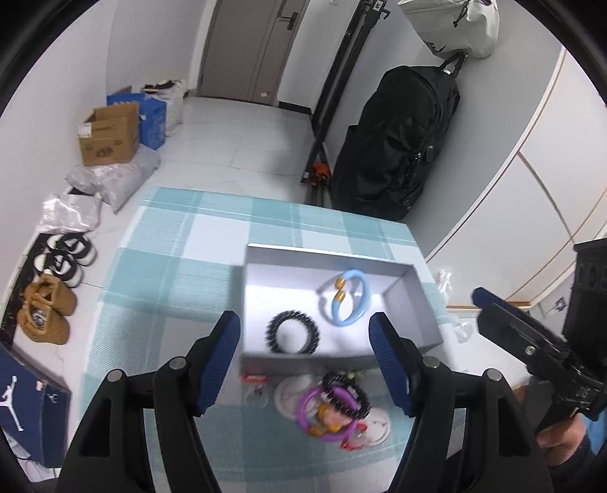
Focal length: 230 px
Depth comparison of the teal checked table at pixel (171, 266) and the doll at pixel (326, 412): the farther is the teal checked table.
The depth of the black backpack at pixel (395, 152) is 43cm.
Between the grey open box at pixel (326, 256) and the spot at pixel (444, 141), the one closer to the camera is the grey open box at pixel (326, 256).
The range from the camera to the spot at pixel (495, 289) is 69cm.
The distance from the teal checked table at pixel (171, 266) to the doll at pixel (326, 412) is 21cm.
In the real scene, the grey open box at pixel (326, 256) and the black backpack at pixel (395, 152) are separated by 35cm, point to point.
